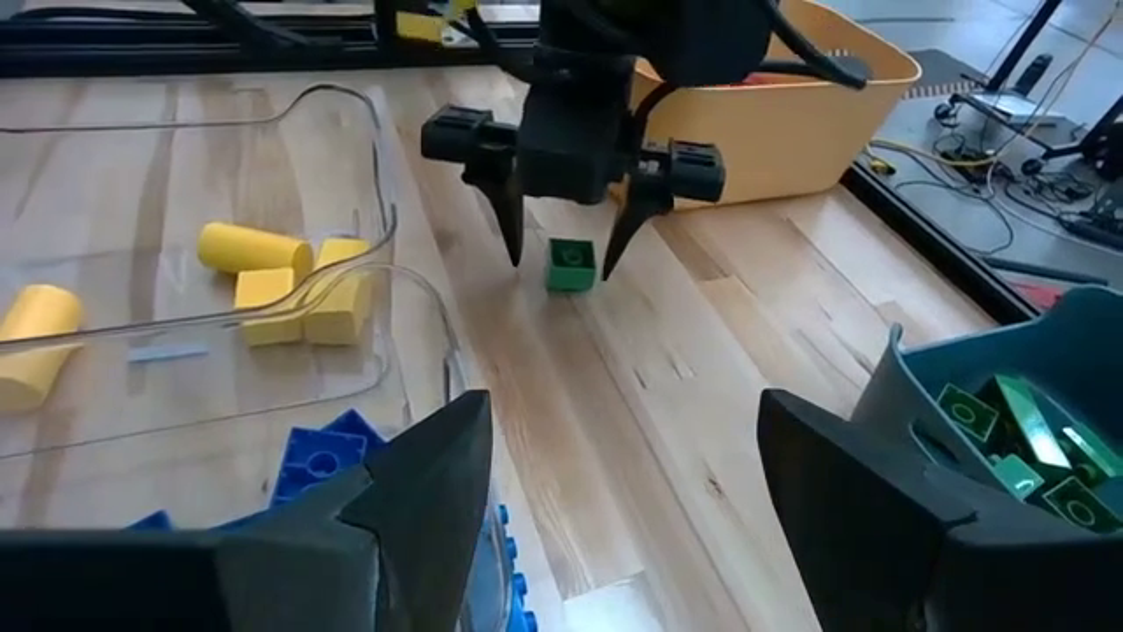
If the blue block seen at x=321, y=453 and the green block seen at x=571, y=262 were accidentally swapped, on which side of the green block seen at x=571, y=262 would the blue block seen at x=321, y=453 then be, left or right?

right

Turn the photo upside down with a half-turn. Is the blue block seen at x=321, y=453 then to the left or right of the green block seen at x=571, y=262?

right

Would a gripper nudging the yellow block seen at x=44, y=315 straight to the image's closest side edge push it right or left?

left

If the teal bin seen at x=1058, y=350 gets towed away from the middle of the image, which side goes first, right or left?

right

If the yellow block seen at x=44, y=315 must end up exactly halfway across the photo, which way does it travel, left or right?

right

